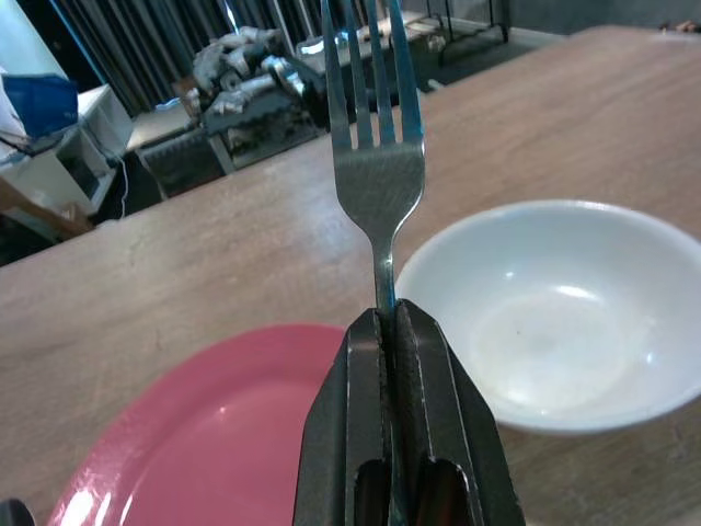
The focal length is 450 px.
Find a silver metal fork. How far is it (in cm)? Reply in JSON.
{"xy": [380, 170], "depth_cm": 11.8}
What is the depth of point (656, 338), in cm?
20.9
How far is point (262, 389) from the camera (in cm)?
27.0
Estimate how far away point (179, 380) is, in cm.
28.5
